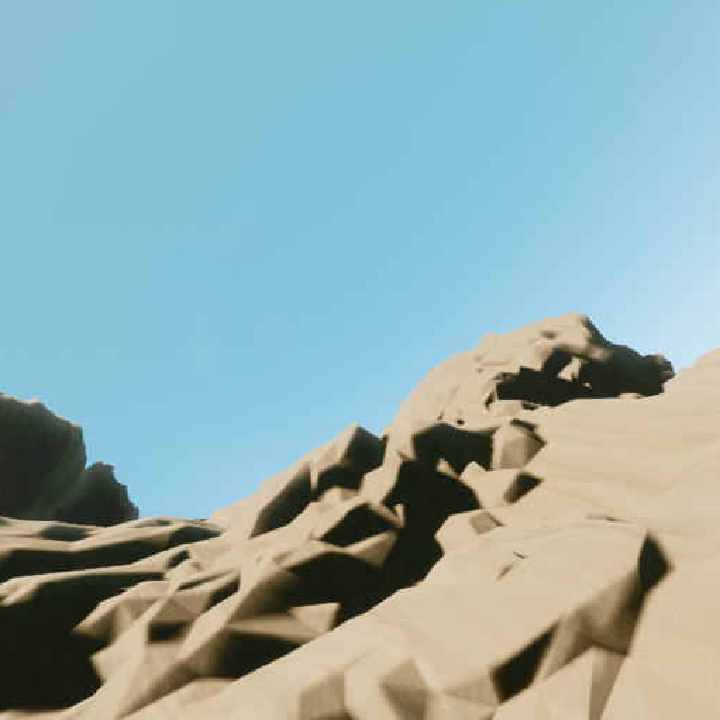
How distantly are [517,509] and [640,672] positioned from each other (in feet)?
20.4

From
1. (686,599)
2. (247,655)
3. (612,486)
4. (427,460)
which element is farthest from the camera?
(427,460)

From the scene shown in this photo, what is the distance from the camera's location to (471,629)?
596cm

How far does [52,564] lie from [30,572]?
1.84 feet

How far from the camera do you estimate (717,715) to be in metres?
4.25

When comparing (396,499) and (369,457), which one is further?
(369,457)

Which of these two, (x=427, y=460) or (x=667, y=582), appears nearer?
(x=667, y=582)

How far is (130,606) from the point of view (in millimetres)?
9351

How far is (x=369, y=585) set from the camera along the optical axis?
10.2m

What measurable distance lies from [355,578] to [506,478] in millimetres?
4660

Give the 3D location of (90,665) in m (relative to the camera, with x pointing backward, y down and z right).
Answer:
(-8.71, 6.10, -5.33)

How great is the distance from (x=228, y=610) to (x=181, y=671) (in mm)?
1264

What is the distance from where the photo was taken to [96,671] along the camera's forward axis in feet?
28.3

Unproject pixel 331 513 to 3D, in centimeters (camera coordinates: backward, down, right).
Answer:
(-1176, 410, -74)

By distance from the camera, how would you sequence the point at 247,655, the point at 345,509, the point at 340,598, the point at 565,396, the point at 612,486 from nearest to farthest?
the point at 247,655
the point at 340,598
the point at 612,486
the point at 345,509
the point at 565,396

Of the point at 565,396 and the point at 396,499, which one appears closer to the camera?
the point at 396,499

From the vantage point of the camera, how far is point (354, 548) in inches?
421

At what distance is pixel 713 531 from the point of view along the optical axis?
236 inches

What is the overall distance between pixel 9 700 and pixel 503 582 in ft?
30.5

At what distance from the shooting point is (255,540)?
12155 mm

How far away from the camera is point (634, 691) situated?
15.7 ft

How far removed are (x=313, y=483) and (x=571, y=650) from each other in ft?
27.2

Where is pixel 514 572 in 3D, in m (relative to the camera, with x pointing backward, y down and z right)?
(-6.83, 3.29, 2.37)
